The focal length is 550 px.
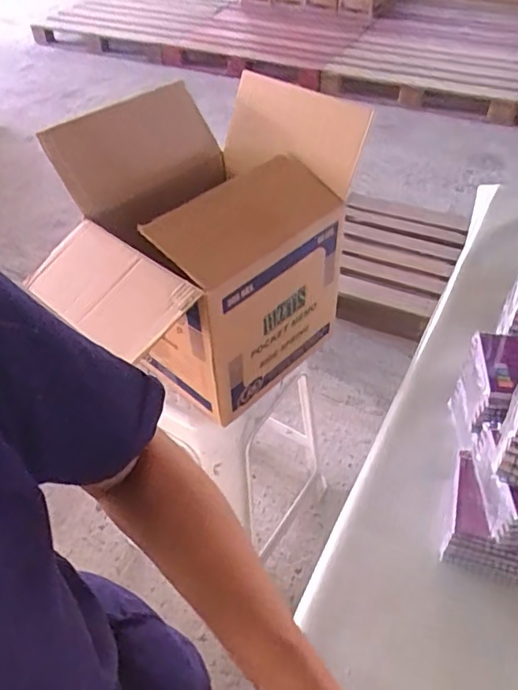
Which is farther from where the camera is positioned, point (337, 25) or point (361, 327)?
point (337, 25)

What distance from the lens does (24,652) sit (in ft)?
0.72

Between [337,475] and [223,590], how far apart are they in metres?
1.13

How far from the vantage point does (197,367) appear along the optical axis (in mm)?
823

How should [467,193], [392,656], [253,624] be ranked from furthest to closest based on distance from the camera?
[467,193]
[392,656]
[253,624]

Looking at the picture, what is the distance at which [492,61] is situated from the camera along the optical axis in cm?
183.8

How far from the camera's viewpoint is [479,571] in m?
0.49

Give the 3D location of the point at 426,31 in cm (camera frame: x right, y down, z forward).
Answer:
(52.5, -98.0, 173.0)

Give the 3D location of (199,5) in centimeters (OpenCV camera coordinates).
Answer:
(-26.1, -148.5, 242.0)

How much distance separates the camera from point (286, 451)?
57.37 inches

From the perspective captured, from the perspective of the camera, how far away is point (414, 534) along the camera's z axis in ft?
1.70

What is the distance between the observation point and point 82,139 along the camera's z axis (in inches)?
30.66

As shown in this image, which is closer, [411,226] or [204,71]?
[411,226]

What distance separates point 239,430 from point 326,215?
39.0cm

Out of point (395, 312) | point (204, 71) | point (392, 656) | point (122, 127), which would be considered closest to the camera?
point (392, 656)

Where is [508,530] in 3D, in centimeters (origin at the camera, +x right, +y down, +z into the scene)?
(20.0, 14.9, 44.3)

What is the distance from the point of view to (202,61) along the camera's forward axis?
2515mm

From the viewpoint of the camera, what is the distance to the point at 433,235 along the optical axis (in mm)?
1787

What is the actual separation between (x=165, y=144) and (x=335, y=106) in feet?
0.94

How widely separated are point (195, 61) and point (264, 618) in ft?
8.76

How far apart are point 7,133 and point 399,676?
251.3 cm

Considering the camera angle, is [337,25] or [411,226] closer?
[411,226]

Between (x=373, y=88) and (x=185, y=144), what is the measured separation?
1688 mm
